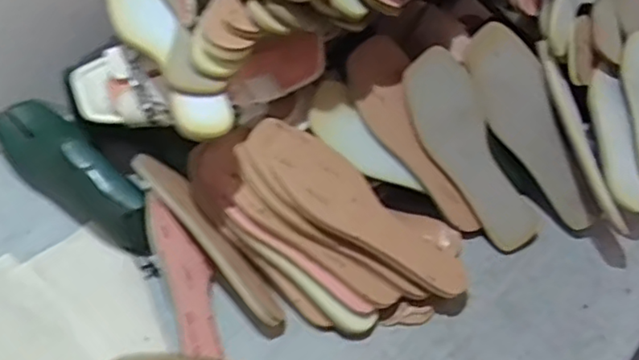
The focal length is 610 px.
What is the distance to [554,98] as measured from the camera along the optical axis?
0.660m

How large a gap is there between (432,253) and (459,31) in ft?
0.870

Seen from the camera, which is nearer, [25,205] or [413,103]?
[413,103]

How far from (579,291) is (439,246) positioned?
16.7 centimetres

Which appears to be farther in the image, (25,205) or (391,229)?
(25,205)

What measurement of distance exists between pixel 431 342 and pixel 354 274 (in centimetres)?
10.5

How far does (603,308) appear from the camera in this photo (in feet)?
2.094

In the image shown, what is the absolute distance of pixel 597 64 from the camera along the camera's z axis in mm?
744

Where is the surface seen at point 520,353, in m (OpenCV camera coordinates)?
(0.205, 0.176, 0.613)

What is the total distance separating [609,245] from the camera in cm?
68.0

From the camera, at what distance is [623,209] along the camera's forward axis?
2.154 feet

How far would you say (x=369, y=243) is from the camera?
609mm

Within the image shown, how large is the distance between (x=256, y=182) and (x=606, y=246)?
1.319 feet

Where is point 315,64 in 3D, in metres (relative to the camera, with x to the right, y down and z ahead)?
(-0.003, -0.124, 0.654)

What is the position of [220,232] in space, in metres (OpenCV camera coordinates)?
(-0.102, 0.054, 0.649)

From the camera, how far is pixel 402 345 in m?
0.618

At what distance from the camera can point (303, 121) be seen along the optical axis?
0.676 meters

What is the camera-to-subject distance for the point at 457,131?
675 mm

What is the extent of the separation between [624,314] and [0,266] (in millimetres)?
652

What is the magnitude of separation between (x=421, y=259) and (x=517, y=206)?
0.483 feet

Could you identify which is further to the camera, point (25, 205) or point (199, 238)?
point (25, 205)
